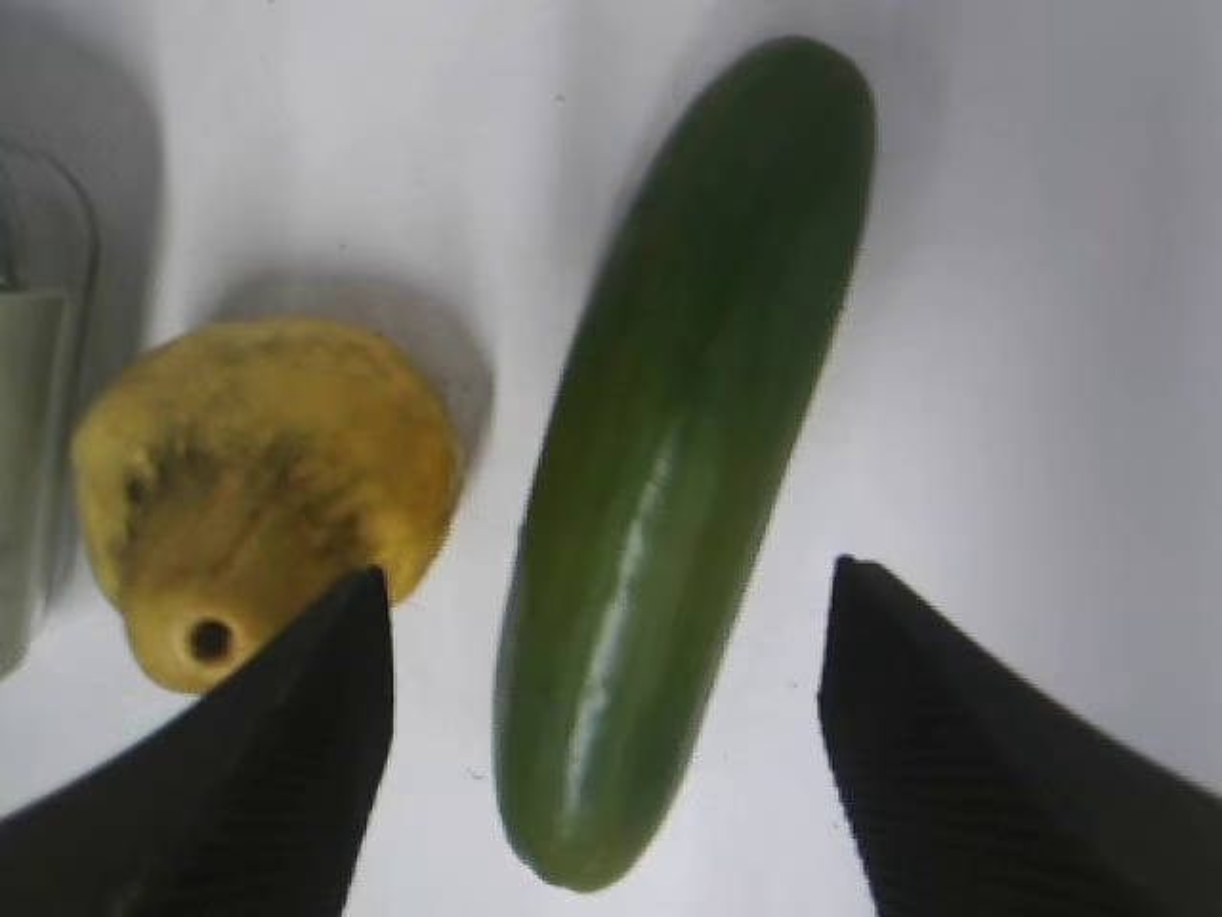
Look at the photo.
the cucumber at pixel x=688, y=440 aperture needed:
48 mm.
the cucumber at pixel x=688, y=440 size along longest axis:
177 mm.
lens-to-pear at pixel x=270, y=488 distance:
161 mm.
